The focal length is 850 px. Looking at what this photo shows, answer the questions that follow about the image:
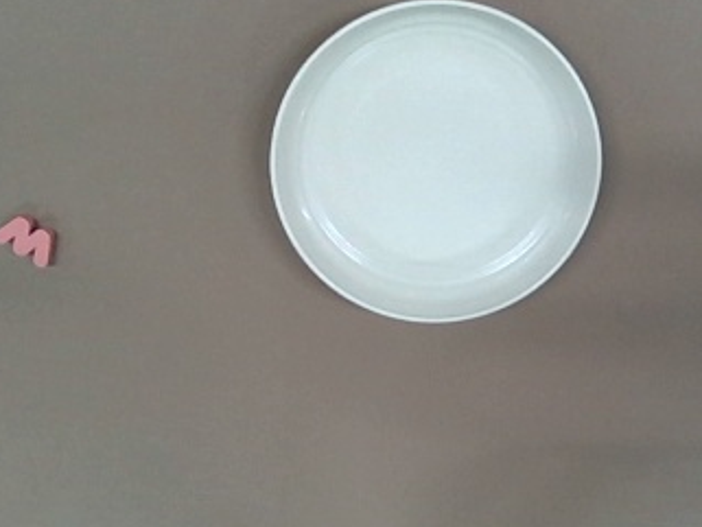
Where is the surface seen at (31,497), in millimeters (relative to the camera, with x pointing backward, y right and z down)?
(-635, -228, 169)

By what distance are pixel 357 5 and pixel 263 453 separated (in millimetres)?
315

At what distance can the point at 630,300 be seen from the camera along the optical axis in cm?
55.3

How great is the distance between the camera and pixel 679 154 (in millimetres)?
516

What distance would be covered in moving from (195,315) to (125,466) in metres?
0.133

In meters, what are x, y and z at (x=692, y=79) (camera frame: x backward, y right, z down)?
(-0.498, 0.209, -0.113)

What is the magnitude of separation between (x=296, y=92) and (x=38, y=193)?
179 mm

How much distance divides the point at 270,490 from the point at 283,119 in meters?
0.277

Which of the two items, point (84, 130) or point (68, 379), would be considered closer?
point (84, 130)

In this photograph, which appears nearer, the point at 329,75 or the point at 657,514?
the point at 329,75

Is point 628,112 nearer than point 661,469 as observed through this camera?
Yes

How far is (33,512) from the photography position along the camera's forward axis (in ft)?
2.102

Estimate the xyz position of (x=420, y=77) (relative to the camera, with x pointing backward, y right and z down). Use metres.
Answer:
(-0.504, 0.042, -0.111)

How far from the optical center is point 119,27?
1.672 ft

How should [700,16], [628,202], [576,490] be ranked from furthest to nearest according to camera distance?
[576,490]
[628,202]
[700,16]

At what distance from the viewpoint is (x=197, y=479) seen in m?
0.623

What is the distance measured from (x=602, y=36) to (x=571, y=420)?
266 mm

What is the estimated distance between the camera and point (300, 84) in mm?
495

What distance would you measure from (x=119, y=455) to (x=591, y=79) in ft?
1.355

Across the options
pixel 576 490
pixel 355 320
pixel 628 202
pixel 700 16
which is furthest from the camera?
pixel 576 490

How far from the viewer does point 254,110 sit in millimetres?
522

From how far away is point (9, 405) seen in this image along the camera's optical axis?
608 mm

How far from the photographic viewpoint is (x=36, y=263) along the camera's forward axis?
56.2cm
